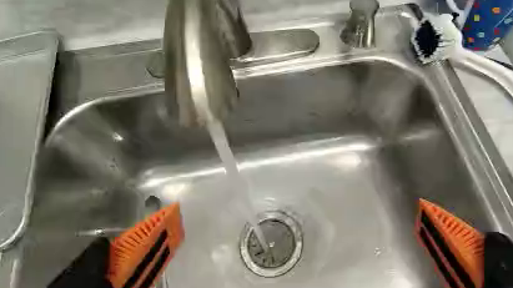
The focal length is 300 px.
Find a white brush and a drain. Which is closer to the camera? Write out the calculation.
White brush: pixel (438, 36), depth ≈ 40.1 cm
Drain: pixel (282, 233), depth ≈ 54.7 cm
Comparison: 40.1 < 54.7
Closer to the camera: white brush
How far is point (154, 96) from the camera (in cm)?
43.4
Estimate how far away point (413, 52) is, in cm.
45.1
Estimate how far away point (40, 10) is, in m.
0.42
